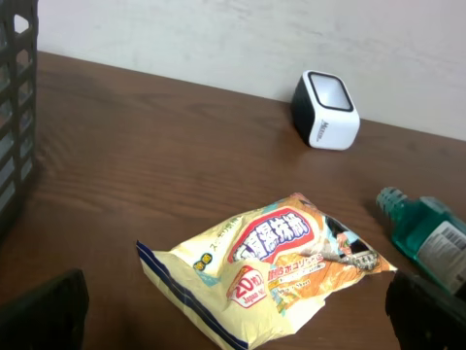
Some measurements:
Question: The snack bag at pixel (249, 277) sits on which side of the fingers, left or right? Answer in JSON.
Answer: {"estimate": "right"}

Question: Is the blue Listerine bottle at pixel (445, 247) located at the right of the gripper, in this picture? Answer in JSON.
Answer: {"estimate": true}

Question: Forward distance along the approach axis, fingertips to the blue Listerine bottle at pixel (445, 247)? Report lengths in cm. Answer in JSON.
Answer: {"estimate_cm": 18.4}

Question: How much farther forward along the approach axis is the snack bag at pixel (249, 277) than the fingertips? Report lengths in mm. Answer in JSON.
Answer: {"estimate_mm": 108}

